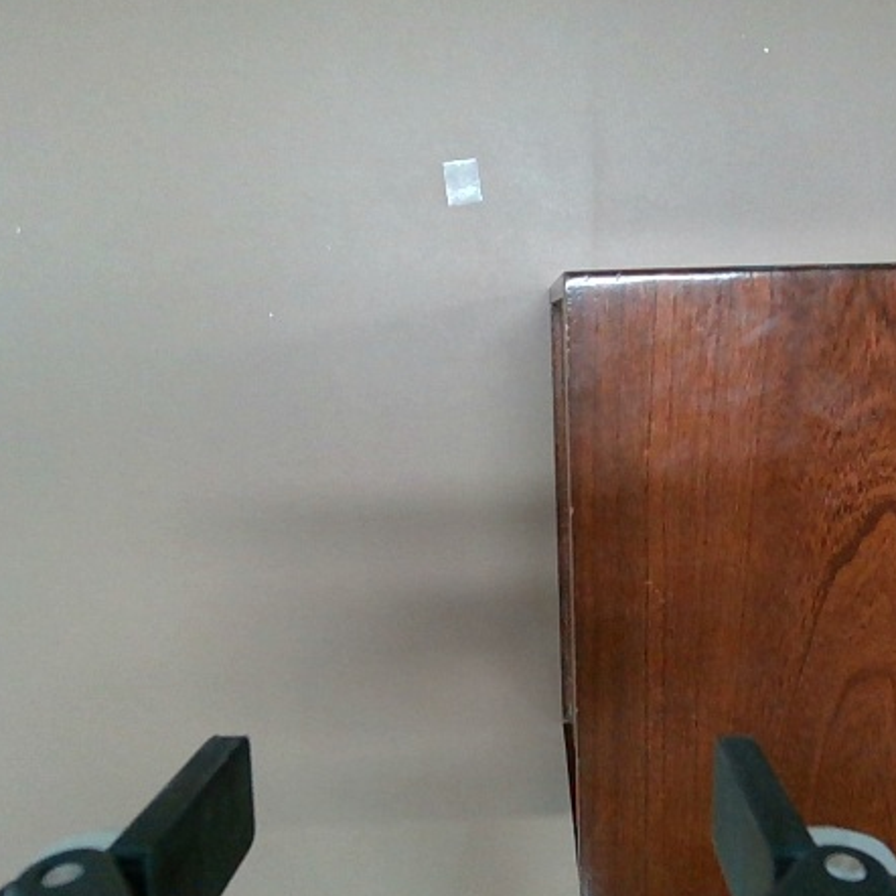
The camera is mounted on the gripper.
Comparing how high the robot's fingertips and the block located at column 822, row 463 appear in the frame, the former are lower.
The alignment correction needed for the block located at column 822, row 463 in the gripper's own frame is 14.9 centimetres to the right and 4.5 centimetres up.
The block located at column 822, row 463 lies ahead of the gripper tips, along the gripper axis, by 21.8 centimetres.
